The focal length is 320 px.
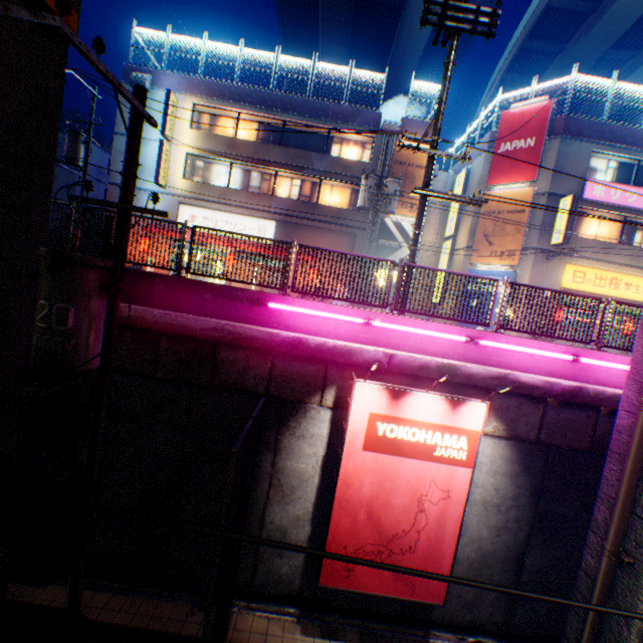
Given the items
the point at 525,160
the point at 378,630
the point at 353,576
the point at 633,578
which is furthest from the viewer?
the point at 525,160

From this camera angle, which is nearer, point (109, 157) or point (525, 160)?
point (525, 160)

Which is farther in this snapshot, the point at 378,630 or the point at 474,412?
the point at 378,630

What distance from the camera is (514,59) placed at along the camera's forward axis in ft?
94.1

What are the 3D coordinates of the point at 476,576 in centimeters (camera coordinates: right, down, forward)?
(355, 583, 736)

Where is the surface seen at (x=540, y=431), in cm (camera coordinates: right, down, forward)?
(481, 242, 707)

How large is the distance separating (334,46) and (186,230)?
1295 inches

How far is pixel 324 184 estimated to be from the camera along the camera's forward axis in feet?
68.4

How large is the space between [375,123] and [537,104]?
883 cm

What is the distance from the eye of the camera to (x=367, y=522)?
654cm

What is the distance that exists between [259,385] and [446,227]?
20908mm

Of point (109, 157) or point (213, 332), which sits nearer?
point (213, 332)

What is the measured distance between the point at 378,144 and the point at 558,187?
10.2 meters

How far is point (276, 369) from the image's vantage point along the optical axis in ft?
22.8

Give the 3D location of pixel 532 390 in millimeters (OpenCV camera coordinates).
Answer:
(4494, 1462, 6832)

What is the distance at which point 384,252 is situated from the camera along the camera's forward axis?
19984 mm

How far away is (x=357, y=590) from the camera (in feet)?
21.8

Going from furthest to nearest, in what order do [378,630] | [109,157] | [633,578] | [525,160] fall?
[109,157]
[525,160]
[378,630]
[633,578]

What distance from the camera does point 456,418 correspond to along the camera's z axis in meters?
6.39

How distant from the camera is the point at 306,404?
7.03 m

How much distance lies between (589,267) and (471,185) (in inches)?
328

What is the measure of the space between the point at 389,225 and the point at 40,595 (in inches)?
798

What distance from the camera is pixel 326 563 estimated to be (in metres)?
6.60
